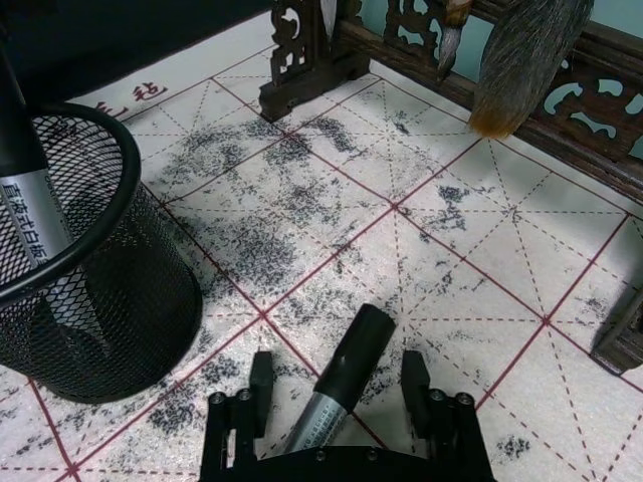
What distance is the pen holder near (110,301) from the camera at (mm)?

134 mm

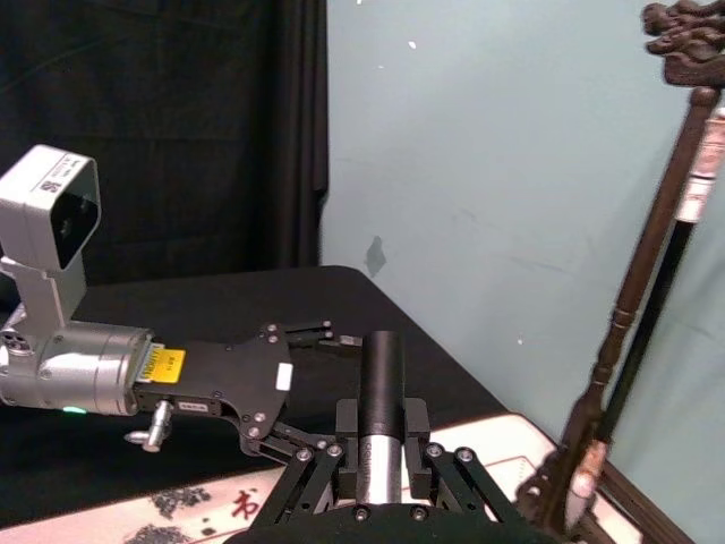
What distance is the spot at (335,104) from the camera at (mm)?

842 mm

